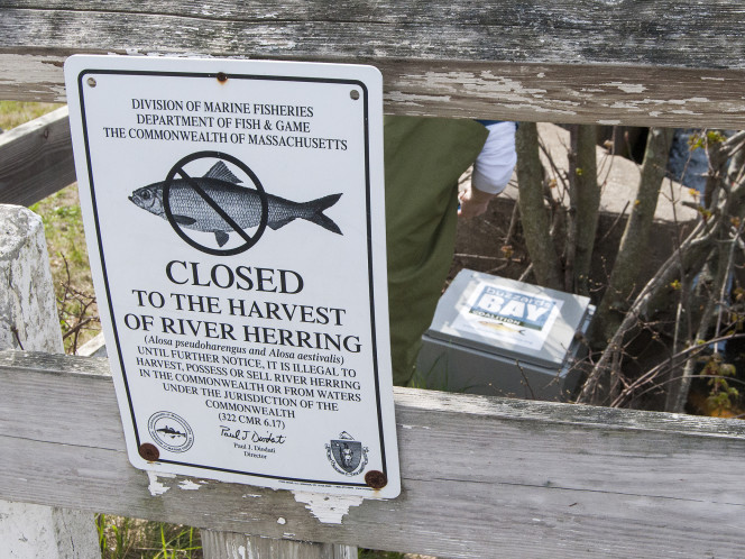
Operator: the white metal sign at [240, 265], width
A rough figure will do.
Robot: Probably around 1 ft.
Operator: Which is the closer of the two, the green pants at [422, 222] or the tree trunk at [633, 238]?
Robot: I'd say the green pants.
Operator: What's the distance between the white metal sign at [240, 265] and the white shirt sleeve at [496, 158]? A rough figure will do.
Robot: Somewhere around 3 ft.
